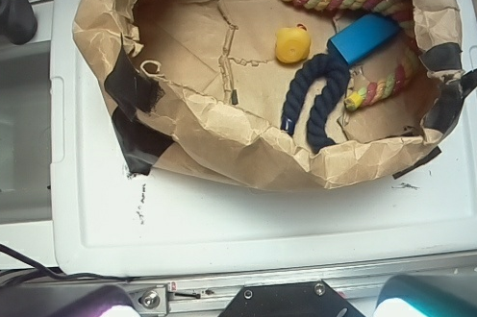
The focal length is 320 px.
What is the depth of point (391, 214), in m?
0.271
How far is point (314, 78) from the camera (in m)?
0.279
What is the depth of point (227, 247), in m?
0.272
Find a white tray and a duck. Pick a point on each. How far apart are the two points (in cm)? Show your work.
White tray: at (243, 227), depth ≈ 27.4 cm
Duck: at (291, 44), depth ≈ 27.1 cm
Difference across the image ≈ 16.3 cm
Depth difference = 27.4 - 27.1 = 0.3 cm
Straight-line distance = sqrt(difference across the image^2 + depth difference^2) = sqrt(16.3^2 + 0.3^2) = 16.3 cm
